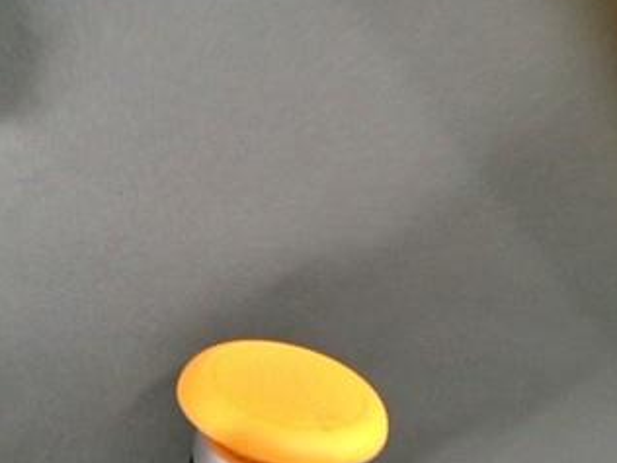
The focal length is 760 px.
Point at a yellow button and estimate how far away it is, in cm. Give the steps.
Pixel: (278, 407)
Edges: (178, 382), (386, 434)
Size in the image = √((386 − 178)² + (434 − 382)²) = 214 px
Actual size ≈ 4.0 cm
Depth = focal length × actual size / size in the image = 760 × 4.0 / 214 = 14.2 cm
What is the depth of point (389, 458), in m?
0.20
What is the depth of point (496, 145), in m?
0.17
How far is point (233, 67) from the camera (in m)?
0.16
